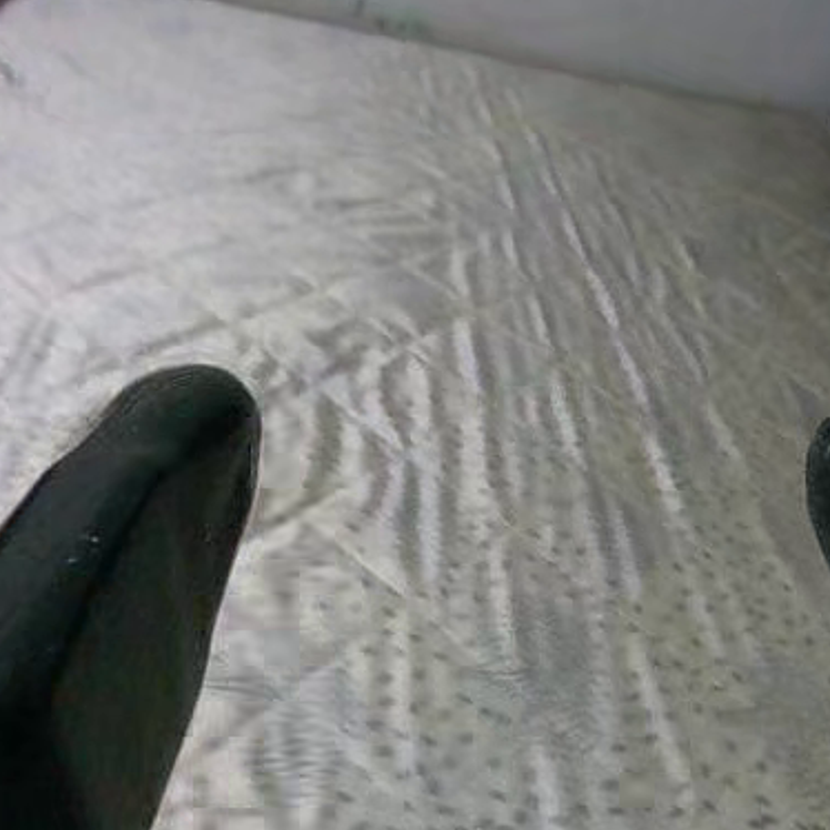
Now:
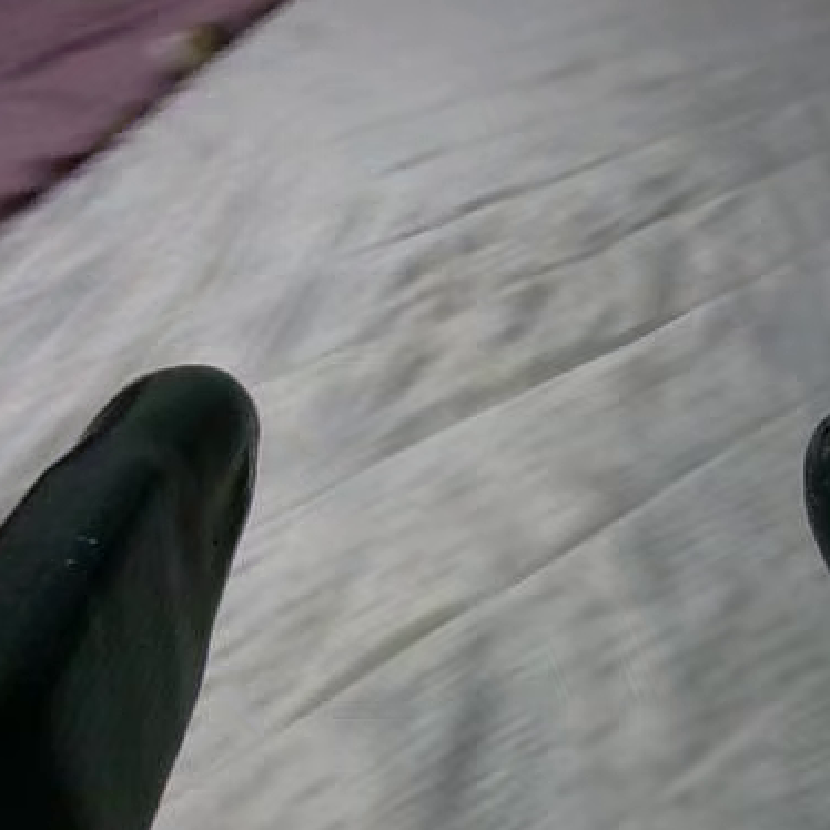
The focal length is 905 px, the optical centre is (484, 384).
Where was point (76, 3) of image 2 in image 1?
out of view
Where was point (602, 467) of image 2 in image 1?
[237, 674]
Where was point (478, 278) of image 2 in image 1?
hidden
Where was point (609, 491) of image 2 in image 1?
[239, 701]
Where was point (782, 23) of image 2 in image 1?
[476, 145]
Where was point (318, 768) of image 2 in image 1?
out of view
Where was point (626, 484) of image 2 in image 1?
[256, 694]
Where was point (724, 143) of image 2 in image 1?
[401, 290]
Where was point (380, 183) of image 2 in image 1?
[61, 304]
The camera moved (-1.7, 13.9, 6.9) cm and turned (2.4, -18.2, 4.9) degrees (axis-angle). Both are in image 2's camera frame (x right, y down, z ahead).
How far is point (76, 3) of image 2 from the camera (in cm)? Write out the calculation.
In image 1: out of view, so can't triangulate
Estimated depth ≈ 101.8 cm
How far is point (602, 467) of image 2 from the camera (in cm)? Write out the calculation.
In image 1: (237, 674)
Lens distortion: small
With the camera's turn undone = (237, 674) rotated by (-2.4, 18.2, -4.9) degrees = (555, 715)
Parallax in y = 715 − 467 = 248 px
Pixels from centre = 715 − 384 = 331 px
Depth = (focal length × move down − pixels from centre × move ahead) / parallax = (905 × 13.9 − 331 × 6.9) / 248 = (12579.5 − 2283.9) / 248 = 10295.6 / 248 = 41.5 cm
